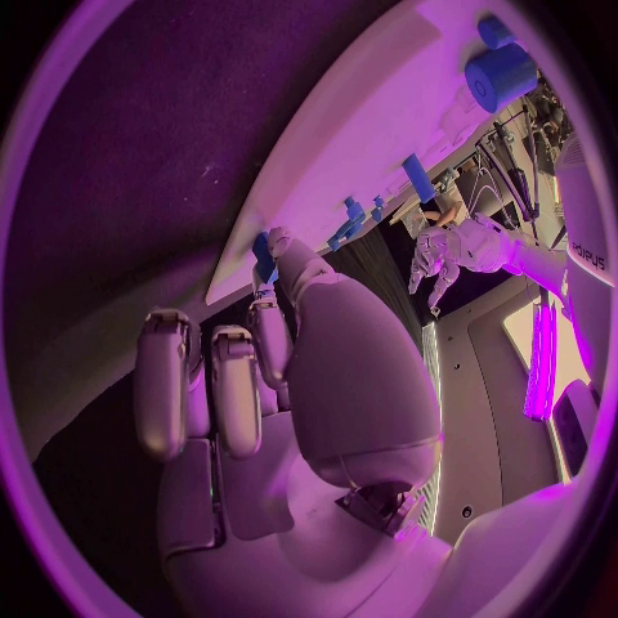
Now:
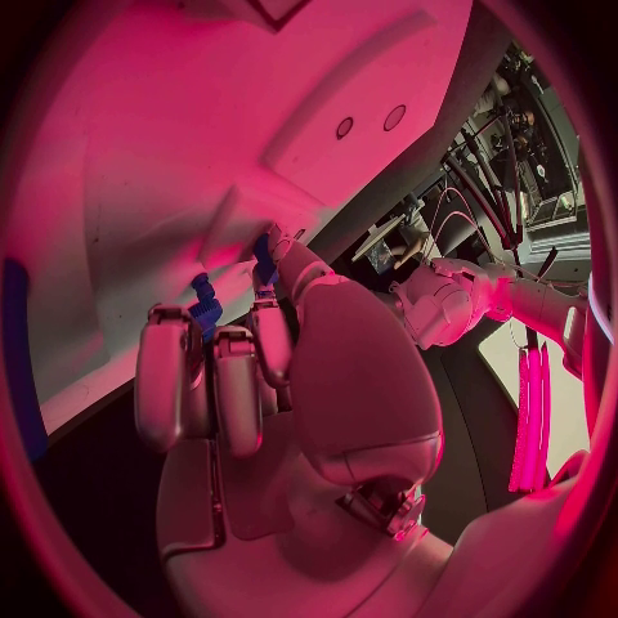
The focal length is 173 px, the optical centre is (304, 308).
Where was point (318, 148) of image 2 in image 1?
[432, 156]
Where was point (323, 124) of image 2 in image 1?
[437, 150]
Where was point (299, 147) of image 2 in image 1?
[429, 156]
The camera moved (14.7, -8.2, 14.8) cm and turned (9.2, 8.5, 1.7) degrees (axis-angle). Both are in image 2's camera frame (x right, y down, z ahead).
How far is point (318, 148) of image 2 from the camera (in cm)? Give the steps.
Same point in image 1: (432, 156)
Lens distortion: too large to triangulate
Estimated depth ≈ 8.0 cm
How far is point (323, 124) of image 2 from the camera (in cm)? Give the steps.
Same point in image 1: (437, 150)
Lens distortion: too large to triangulate
Estimated depth ≈ 6.7 cm
